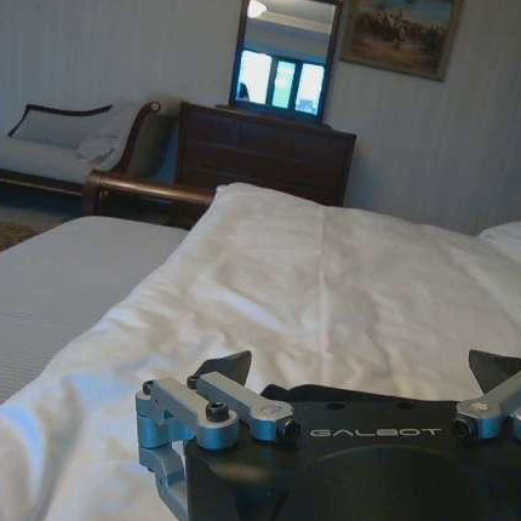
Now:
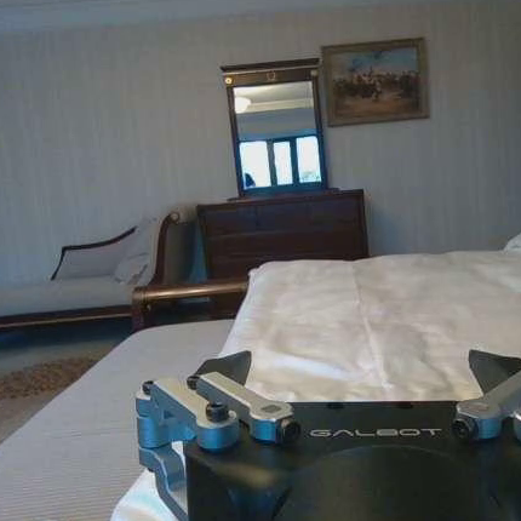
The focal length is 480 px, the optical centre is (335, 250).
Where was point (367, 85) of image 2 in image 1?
[391, 28]
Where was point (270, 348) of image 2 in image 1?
[214, 277]
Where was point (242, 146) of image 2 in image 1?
[246, 54]
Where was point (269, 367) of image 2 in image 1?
[206, 299]
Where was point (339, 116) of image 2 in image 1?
[354, 53]
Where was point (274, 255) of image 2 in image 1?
[247, 176]
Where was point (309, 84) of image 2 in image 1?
[332, 8]
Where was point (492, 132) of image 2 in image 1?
[499, 116]
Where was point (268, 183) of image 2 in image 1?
[262, 100]
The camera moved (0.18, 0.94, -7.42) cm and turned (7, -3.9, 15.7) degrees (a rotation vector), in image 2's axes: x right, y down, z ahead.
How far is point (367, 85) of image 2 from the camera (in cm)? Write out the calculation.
Same point in image 1: (391, 28)
Lens distortion: small
Corrected for the turn = (391, 28) rotated by (-7, 3.9, -15.7) degrees = (368, 83)
Shift in y = 83 − 85 = -2 px, too small to triangulate
Depth ≈ 370.5 cm
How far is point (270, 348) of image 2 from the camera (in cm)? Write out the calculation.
Same point in image 1: (214, 277)
Lens distortion: small
Corrected for the turn = (214, 277) rotated by (-7, 3.9, -15.7) degrees = (266, 363)
Shift in y = 363 − 348 = 15 px
Pixels from centre = 363 − 250 = 113 px
Depth = (focal length × move down − pixels from centre × move ahead) ÷ shift = (480 × 0.94 − 113 × (-7.42)) ÷ 15 = (451.2 − (-838.46)) ÷ 15 = 1289.66 ÷ 15 = 86.0 cm
